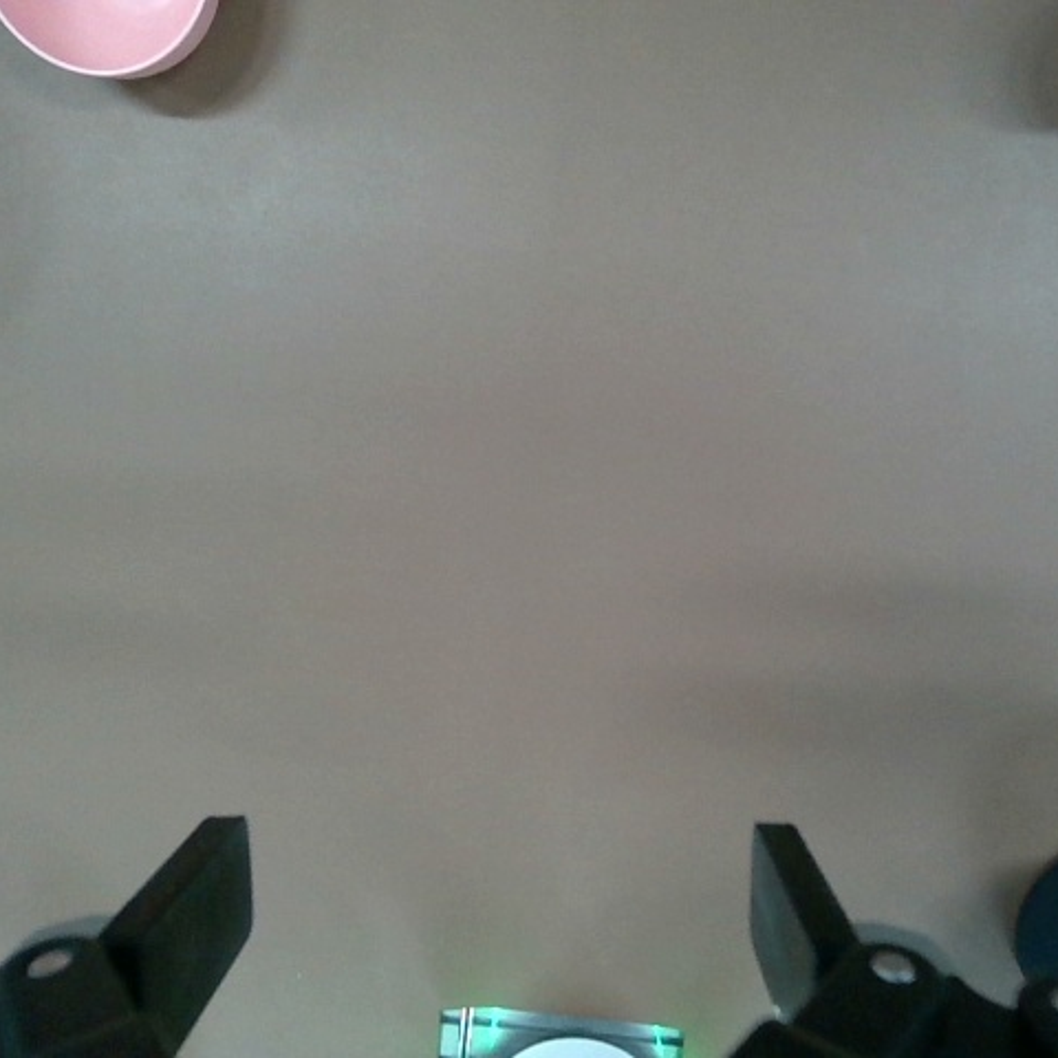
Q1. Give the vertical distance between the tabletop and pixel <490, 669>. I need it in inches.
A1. Measured up from the tabletop, pixel <490, 669> is at 0.0 inches.

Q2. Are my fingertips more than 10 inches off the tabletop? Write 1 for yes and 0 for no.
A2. 1

